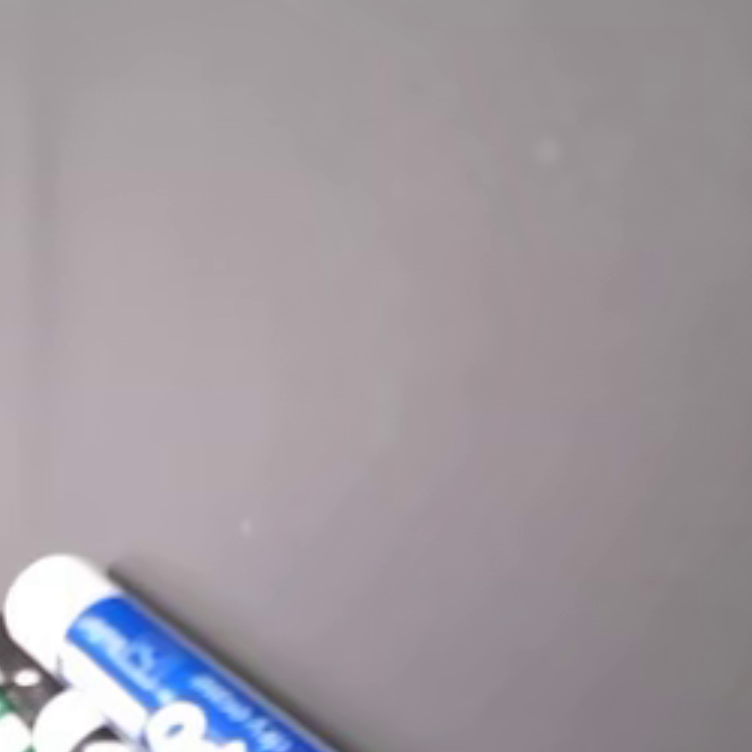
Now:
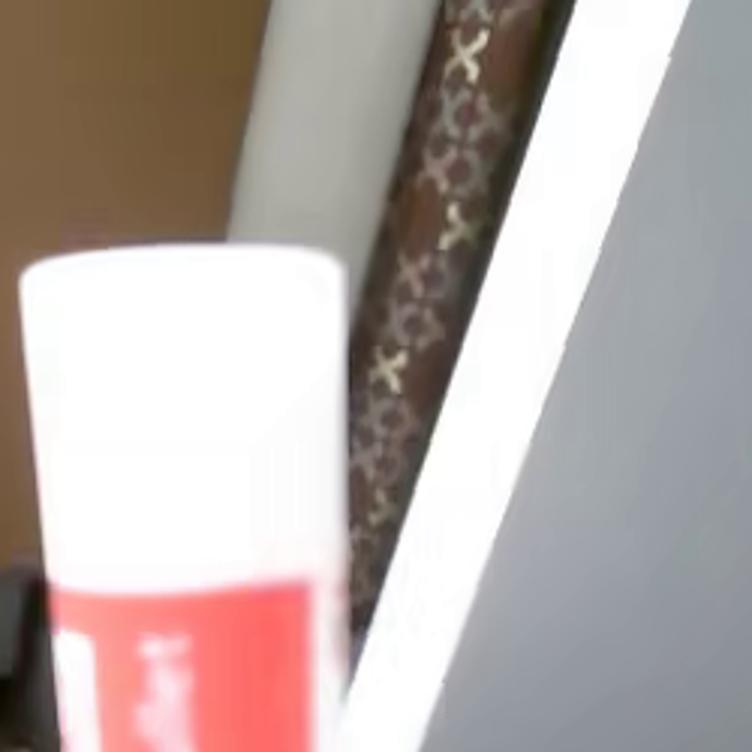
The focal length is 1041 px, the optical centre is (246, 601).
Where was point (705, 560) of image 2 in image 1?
out of view
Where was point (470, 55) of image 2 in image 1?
out of view
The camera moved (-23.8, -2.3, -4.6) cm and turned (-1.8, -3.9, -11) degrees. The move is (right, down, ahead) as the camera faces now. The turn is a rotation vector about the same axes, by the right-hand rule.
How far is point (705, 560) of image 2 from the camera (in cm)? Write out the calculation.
Match in image 1: out of view, so can't triangulate
Estimated depth ≈ 35.5 cm
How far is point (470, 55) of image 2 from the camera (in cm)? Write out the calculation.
Match in image 1: out of view, so can't triangulate
Estimated depth ≈ 72.3 cm
